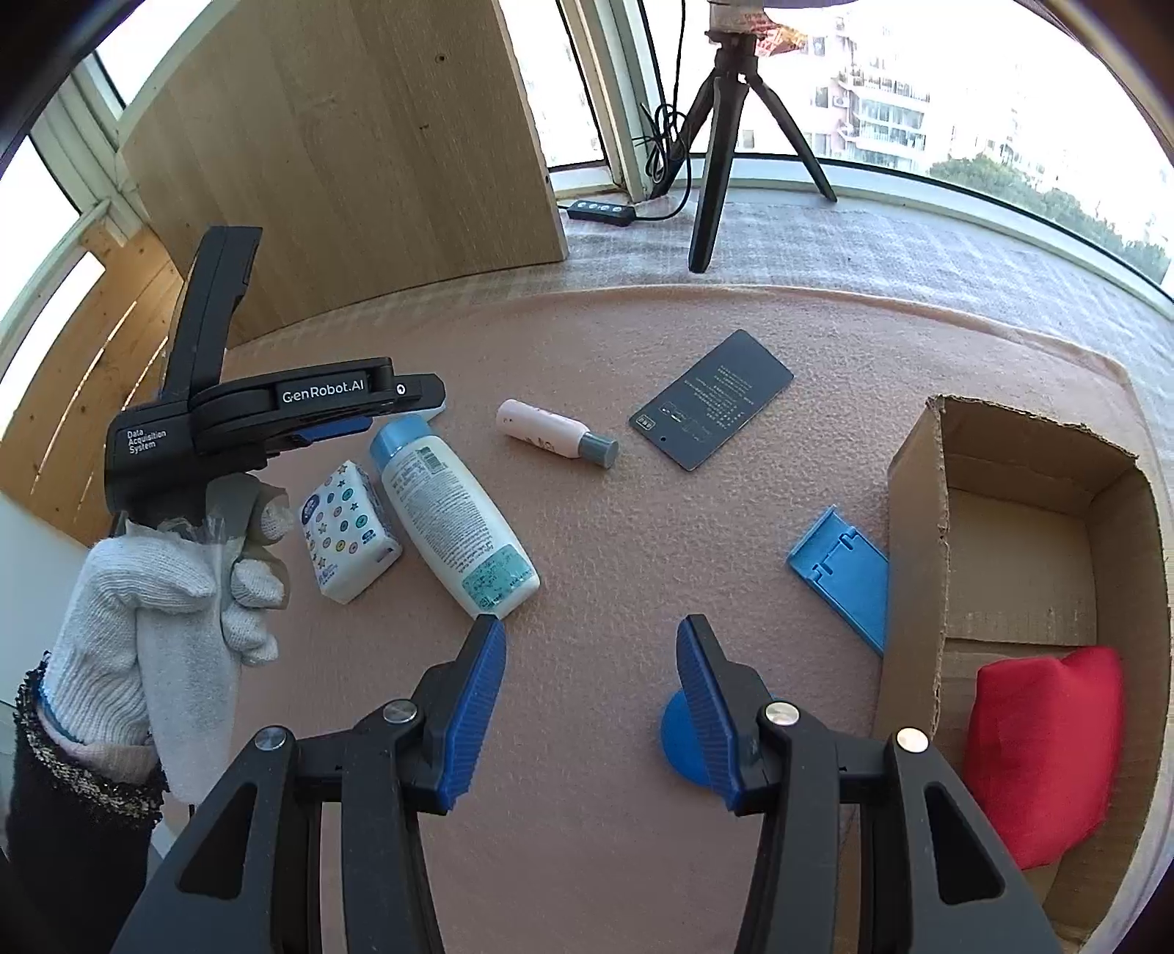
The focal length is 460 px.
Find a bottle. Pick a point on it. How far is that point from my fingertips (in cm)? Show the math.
Where the fingertips would meet: pixel (592, 633), depth ≈ 12.9 cm
Bottle: pixel (450, 518), depth ≈ 21.3 cm
Ahead = object depth - fingertip depth = 21.3 - 12.9 = 8.4 cm
Right of the fingertips ≈ -6.8 cm
Down from the fingertips ≈ -3.2 cm
Straight-line distance = √(ahead² + right² + down²) = √(8.4² + (-6.8)² + (-3.2)²) = 11.3 cm
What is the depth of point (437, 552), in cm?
20.9
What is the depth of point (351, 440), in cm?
29.5
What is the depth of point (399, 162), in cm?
26.3
